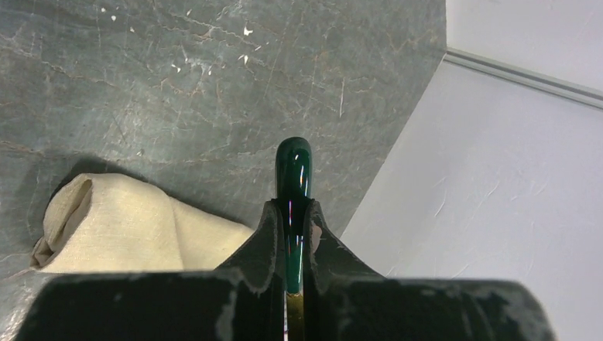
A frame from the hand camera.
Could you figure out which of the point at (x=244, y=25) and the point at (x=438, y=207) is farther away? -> The point at (x=438, y=207).
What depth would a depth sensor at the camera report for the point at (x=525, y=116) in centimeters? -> 76.2 cm.
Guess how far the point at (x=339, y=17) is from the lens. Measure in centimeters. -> 40.1 cm.
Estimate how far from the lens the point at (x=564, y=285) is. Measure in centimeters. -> 66.7 cm.
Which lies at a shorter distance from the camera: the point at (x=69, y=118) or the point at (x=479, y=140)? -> The point at (x=69, y=118).
